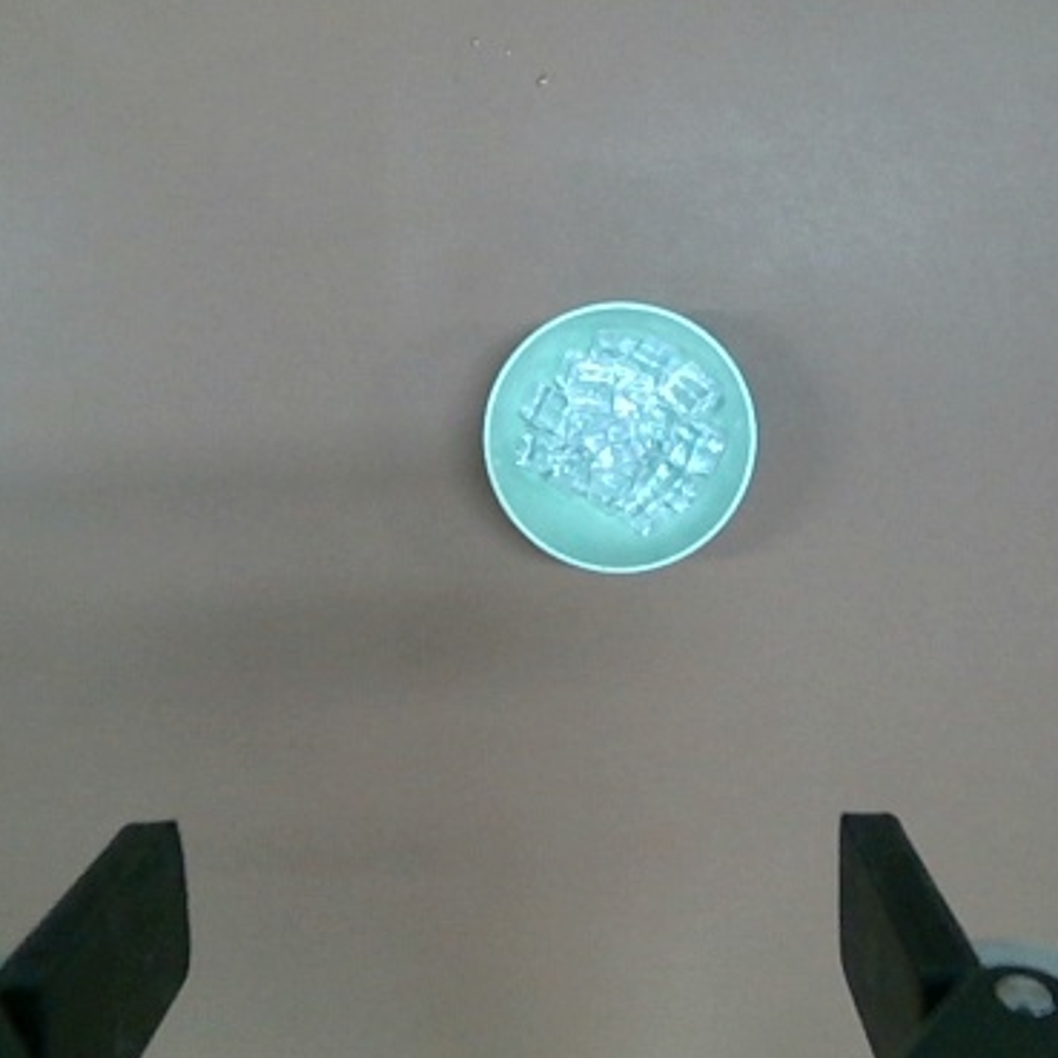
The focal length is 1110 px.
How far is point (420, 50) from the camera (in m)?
0.578
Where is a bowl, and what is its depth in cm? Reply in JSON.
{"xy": [508, 442], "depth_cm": 57.3}
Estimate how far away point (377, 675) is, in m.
0.618
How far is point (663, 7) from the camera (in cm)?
57.2
